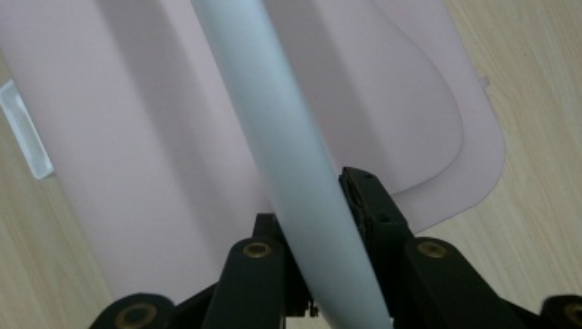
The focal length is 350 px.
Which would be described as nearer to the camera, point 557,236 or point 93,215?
point 93,215

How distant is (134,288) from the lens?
116 millimetres

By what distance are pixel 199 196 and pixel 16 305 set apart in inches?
9.23

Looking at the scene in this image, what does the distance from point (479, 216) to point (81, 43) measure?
0.286 metres

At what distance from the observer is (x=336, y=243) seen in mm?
68

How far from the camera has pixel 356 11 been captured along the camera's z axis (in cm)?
14.0

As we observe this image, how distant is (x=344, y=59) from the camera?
139mm

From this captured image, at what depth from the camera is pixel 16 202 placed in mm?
258

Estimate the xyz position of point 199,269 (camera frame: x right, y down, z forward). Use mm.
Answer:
(-32, 37, 121)

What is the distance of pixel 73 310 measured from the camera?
0.838 ft

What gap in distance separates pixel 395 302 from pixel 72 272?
0.871 ft

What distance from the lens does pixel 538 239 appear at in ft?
0.912

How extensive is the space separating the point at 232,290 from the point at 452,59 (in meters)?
0.135

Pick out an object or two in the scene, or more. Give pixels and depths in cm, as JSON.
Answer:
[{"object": "handle", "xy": [275, 118], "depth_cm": 6.6}, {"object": "lid", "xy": [139, 104], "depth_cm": 12.4}]

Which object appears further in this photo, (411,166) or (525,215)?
(525,215)

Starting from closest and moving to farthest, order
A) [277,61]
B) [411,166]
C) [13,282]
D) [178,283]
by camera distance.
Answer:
1. [277,61]
2. [178,283]
3. [411,166]
4. [13,282]

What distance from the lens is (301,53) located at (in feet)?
0.453

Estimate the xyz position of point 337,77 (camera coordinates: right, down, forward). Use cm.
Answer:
(1.9, -3.5, 13.9)
